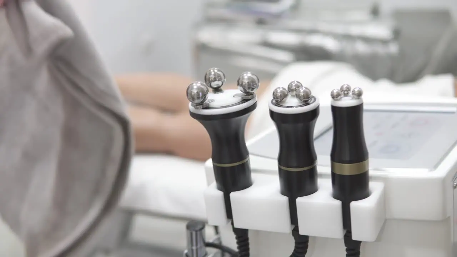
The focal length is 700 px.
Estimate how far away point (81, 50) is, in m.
1.350
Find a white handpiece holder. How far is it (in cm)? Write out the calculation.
Position in the image: (310, 209)
Opposite edges: (205, 202), (385, 216)
Span in pixels = √((385 - 205)² + (216 - 202)²) = 181 px
Actual span ≈ 23.1 cm
Depth = focal length × actual span / span in pixels = 700 × 23.1 / 181 = 89.3 cm
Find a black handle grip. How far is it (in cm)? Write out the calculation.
Position in the image: (348, 159)
Opposite edges: (343, 100), (349, 228)
Span in pixels = √((349 - 343)² + (228 - 100)²) = 128 px
Actual span ≈ 15.7 cm
Depth = focal length × actual span / span in pixels = 700 × 15.7 / 128 = 85.9 cm
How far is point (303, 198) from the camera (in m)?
0.887
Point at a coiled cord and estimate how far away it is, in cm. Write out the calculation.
Position in the image: (300, 243)
Opposite edges: (298, 226), (301, 256)
Span in pixels = √((301 - 298)² + (256 - 226)²) = 30 px
Actual span ≈ 4.1 cm
Depth = focal length × actual span / span in pixels = 700 × 4.1 / 30 = 95.7 cm
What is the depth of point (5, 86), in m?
1.310
